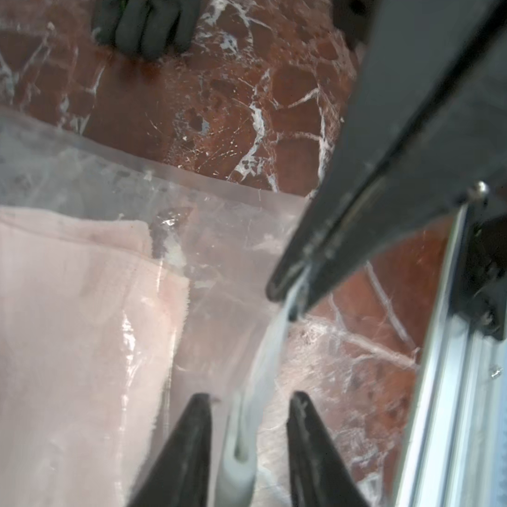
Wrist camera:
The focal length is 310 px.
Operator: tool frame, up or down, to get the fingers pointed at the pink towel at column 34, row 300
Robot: In the gripper frame, pointing straight at the pink towel at column 34, row 300 requires the gripper to move down.
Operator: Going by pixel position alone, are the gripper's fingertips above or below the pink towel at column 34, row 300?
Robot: The gripper's fingertips appear below the pink towel at column 34, row 300 in the photo.
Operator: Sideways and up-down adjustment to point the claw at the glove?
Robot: Move 4.3 inches to the left and 4.9 inches up.
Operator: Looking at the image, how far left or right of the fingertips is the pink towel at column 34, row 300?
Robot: Close to 5.0 inches to the left.
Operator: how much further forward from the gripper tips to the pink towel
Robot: The pink towel is 3.3 inches ahead.
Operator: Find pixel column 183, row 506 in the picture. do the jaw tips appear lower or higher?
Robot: The jaw tips are higher in the picture.
